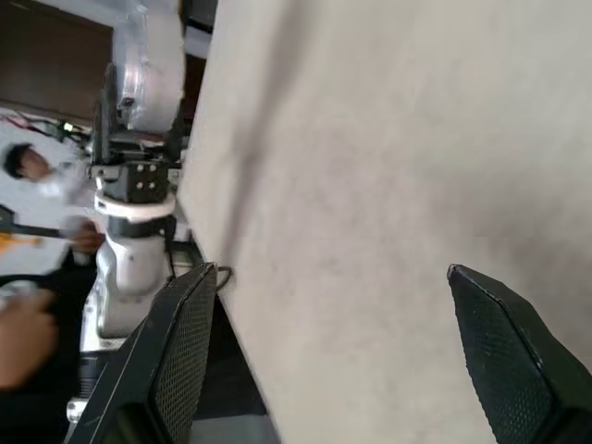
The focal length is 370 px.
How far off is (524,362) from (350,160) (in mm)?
144

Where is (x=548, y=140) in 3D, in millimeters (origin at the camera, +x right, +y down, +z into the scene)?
(79, -25, 110)

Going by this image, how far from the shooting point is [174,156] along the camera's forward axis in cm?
29.3

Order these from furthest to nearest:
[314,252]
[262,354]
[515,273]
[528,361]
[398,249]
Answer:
[262,354]
[314,252]
[398,249]
[515,273]
[528,361]

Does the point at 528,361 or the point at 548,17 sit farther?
the point at 548,17

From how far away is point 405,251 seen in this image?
0.512ft

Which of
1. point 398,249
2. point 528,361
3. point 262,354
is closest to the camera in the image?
point 528,361

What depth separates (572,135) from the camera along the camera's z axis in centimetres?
10.5

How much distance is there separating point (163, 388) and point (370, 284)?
124 millimetres

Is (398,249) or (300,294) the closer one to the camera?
(398,249)

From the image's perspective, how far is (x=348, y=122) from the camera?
0.20m

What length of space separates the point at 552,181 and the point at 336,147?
121 millimetres

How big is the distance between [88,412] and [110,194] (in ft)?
0.84

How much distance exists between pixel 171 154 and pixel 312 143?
0.391 feet

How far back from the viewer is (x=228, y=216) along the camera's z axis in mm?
364

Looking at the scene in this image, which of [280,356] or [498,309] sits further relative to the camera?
[280,356]

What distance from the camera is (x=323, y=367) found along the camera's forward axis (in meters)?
0.20

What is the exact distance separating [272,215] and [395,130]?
0.419 feet

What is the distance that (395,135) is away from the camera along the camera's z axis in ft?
0.56

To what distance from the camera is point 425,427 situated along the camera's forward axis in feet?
0.44

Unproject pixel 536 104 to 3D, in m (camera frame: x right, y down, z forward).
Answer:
(0.078, -0.037, 0.114)

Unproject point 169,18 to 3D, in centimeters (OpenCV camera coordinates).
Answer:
(-7.6, -12.7, 22.8)

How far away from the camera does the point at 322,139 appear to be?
22.8 centimetres
